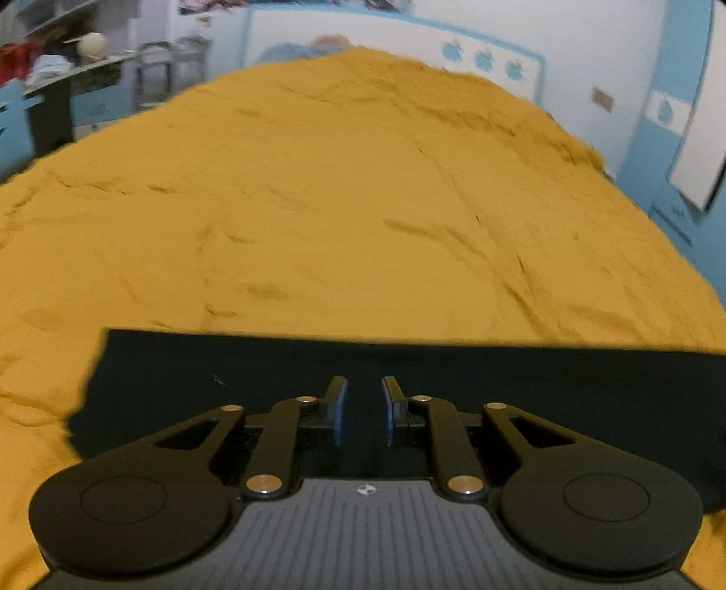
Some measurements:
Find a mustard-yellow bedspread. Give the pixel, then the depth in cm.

(317, 203), 46 cm

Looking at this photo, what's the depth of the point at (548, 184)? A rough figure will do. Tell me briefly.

It's 73 cm away.

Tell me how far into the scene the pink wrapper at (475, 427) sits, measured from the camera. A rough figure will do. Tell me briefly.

I don't see a pink wrapper.

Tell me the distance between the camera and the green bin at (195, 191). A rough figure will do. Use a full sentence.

I can't answer that: there isn't a green bin in the photo.

